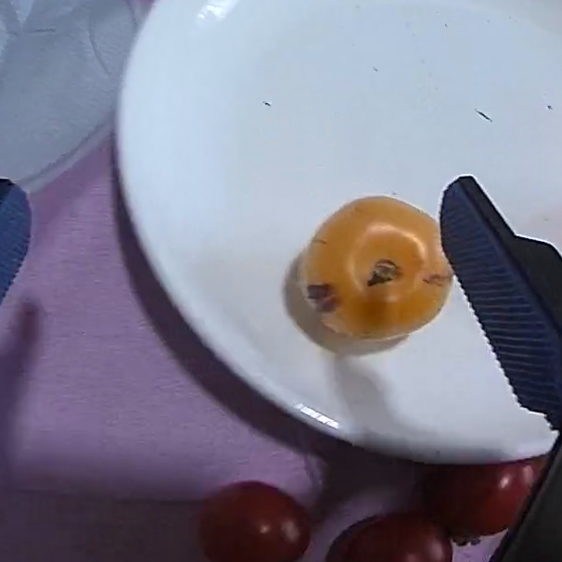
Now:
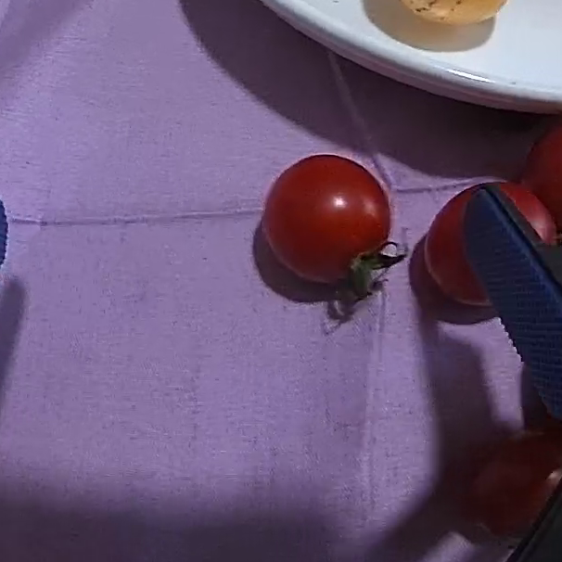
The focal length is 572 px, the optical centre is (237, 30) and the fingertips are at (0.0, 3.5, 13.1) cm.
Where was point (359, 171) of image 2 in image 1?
[283, 497]
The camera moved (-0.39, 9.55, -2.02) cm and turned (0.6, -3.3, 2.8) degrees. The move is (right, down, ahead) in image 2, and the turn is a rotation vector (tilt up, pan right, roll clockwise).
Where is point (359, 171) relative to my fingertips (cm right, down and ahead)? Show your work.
Match in image 1: (283, 497)
Lens distortion: too large to triangulate
Estimated depth ≈ 12.9 cm
Right of the camera ≈ 2.9 cm
Down from the camera ≈ 3.3 cm
Offset = (right, down, depth) - fingertips = (2.9, 3.3, 12.9) - (0.0, 3.5, 13.1) = (2.9, -0.2, -0.2) cm
Is that point where the fingertips would close? maybe
